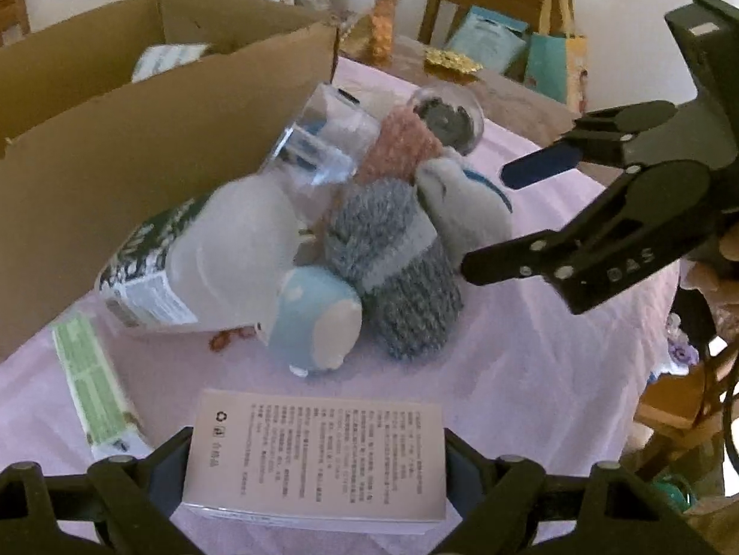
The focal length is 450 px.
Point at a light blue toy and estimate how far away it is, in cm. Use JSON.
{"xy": [314, 322], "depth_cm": 18.1}
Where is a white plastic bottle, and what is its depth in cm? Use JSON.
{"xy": [215, 268], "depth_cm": 16.5}
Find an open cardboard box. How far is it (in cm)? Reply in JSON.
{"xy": [84, 166], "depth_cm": 17.7}
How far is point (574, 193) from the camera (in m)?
0.320
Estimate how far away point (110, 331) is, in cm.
21.7
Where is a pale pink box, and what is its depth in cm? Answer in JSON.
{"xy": [317, 460], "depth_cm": 12.6}
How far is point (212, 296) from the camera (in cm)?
16.4
